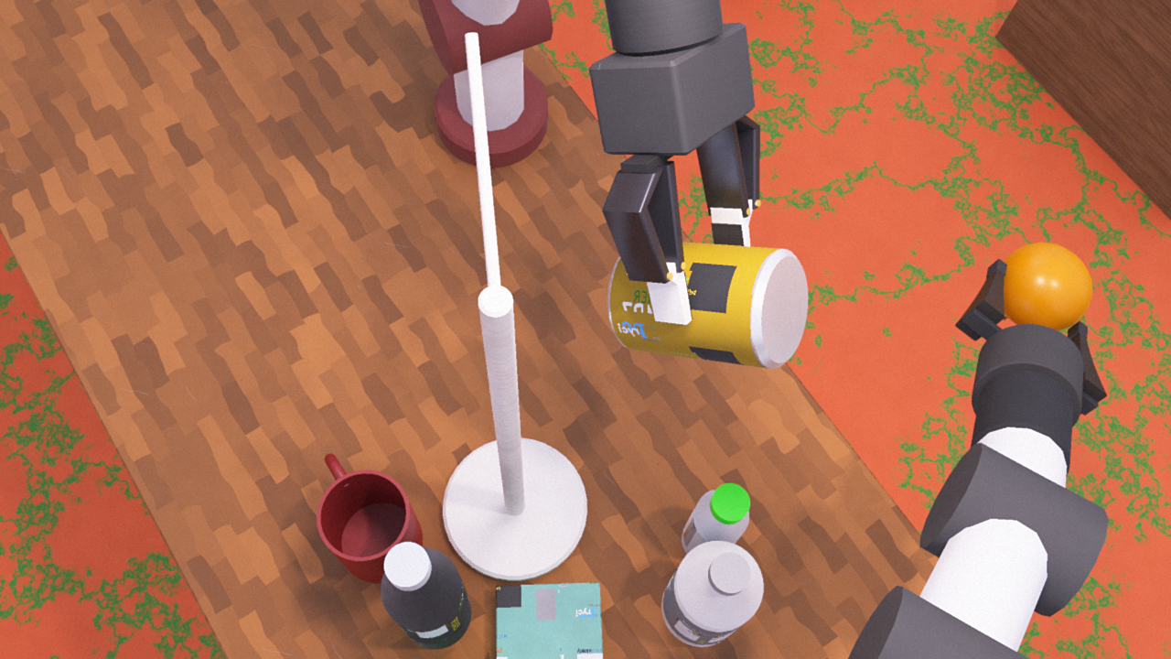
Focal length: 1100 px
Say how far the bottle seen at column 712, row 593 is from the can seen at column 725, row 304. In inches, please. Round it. approx. 11 inches
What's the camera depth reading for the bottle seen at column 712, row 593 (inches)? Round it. approx. 32 inches
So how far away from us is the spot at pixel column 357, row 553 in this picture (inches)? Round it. approx. 38 inches
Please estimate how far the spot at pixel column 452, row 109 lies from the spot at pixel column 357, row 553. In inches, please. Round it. approx. 18 inches
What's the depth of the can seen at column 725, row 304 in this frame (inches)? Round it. approx. 26 inches
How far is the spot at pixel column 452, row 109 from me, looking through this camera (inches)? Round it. approx. 44 inches
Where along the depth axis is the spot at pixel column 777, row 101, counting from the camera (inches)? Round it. approx. 79 inches
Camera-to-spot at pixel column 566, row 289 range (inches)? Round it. approx. 42 inches
